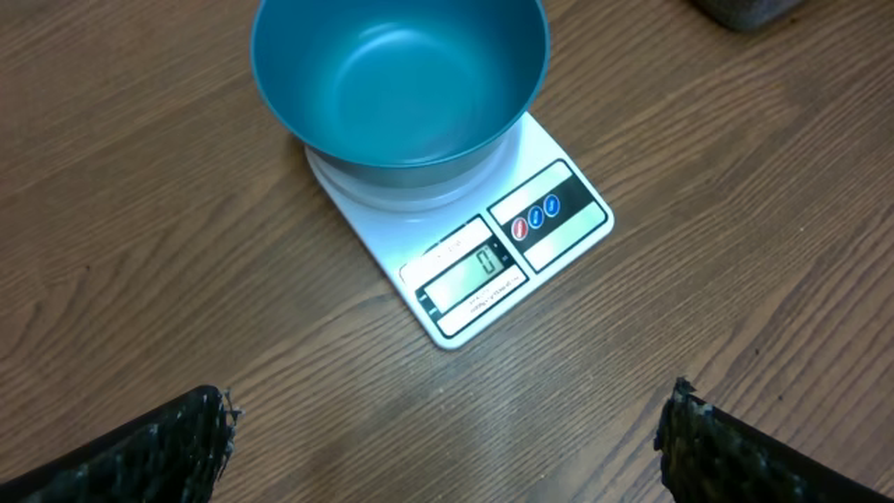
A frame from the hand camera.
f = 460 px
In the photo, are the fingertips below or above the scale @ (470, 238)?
Below.
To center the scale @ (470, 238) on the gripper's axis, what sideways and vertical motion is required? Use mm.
right by 14; down by 52
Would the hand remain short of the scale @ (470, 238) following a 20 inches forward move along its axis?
No.
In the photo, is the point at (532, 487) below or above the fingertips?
Below.
